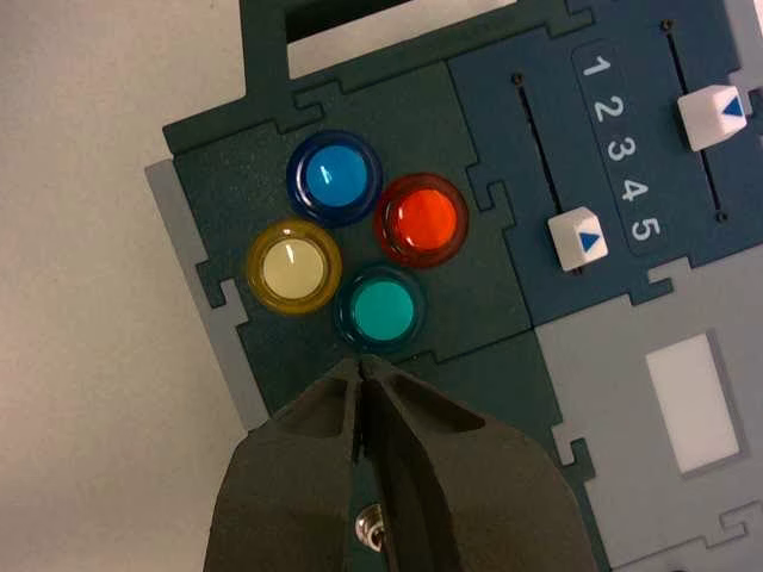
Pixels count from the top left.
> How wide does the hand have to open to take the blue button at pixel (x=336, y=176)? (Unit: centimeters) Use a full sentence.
The blue button at pixel (x=336, y=176) is roughly 3 cm across.
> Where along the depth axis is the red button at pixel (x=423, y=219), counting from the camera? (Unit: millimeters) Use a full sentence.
The red button at pixel (x=423, y=219) sits 168 mm from the camera.
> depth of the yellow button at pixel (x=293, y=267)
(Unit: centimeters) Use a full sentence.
The range from the camera to the yellow button at pixel (x=293, y=267) is 17 cm.
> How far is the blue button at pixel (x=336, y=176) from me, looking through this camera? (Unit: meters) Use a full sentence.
From the viewpoint of this photo, the blue button at pixel (x=336, y=176) is 0.17 m away.
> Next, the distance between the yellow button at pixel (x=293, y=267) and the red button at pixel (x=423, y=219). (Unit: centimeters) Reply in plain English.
Straight-line distance, the yellow button at pixel (x=293, y=267) to the red button at pixel (x=423, y=219): 5 cm.
